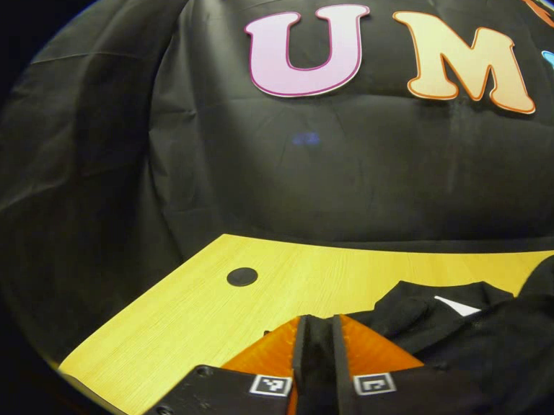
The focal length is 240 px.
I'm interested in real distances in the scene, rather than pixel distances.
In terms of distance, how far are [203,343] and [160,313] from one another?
0.092 m

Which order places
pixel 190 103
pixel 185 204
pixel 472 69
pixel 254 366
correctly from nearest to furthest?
pixel 254 366 < pixel 472 69 < pixel 190 103 < pixel 185 204

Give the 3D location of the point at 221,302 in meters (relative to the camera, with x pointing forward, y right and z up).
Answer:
(0.280, -0.081, -0.145)

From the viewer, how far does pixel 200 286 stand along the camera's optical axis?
1.042 feet

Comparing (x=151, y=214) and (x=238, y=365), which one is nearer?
(x=238, y=365)

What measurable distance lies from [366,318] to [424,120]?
1.327ft

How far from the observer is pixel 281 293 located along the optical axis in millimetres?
290

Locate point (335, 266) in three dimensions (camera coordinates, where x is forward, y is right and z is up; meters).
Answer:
(0.338, 0.088, -0.105)

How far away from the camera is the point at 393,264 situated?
0.318 meters

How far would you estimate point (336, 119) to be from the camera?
0.414m

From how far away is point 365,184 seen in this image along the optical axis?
42.7cm

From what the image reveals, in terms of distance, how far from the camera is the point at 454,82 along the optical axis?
28.8cm

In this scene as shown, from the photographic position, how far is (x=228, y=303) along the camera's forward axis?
0.278m

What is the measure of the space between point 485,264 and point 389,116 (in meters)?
0.365

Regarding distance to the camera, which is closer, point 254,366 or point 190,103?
point 254,366

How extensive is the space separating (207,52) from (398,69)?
51.8 centimetres

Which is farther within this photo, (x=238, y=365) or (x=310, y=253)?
(x=310, y=253)

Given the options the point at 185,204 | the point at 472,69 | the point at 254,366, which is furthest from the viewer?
the point at 185,204

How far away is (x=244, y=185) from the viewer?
1.808 ft

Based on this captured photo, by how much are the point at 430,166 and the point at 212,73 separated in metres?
0.598

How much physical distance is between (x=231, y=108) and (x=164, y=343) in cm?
54.5

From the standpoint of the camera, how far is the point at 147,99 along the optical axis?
0.575 m

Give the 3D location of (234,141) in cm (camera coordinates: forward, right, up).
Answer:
(53.0, -10.9, 17.9)
